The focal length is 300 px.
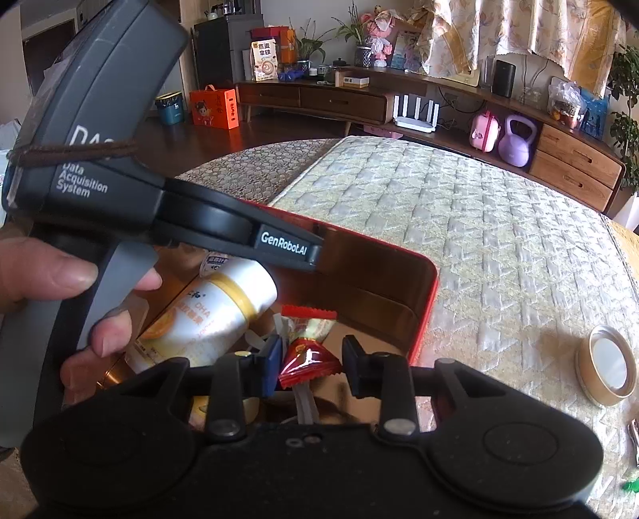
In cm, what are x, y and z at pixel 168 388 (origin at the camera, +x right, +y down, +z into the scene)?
(-3.9, 3.1, 6.9)

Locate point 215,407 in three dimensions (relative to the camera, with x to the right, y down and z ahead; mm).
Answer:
(-23, 32, 63)

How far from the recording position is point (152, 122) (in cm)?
238.3

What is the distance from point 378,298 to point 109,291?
178 mm

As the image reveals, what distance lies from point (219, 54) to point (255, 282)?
232.1cm

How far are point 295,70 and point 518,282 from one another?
6.723ft

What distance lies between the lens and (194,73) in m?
2.040

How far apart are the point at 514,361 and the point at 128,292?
0.258 meters

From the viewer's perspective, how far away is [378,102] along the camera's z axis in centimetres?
141.3

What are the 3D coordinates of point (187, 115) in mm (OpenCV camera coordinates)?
(-1128, -1404, 2225)

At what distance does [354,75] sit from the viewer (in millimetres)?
1442

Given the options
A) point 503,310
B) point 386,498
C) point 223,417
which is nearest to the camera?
point 386,498

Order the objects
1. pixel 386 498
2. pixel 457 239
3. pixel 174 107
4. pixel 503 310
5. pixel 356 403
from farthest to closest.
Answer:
pixel 174 107 > pixel 457 239 > pixel 503 310 > pixel 356 403 > pixel 386 498

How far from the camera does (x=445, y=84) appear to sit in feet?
3.962

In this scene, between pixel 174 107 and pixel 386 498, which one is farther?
pixel 174 107

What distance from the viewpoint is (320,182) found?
36.8 centimetres

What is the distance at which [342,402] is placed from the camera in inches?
6.72

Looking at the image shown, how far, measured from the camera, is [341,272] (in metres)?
0.226

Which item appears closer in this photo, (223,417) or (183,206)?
(223,417)

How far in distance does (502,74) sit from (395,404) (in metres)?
1.795

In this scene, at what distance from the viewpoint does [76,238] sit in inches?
3.34

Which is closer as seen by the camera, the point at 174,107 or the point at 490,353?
the point at 490,353
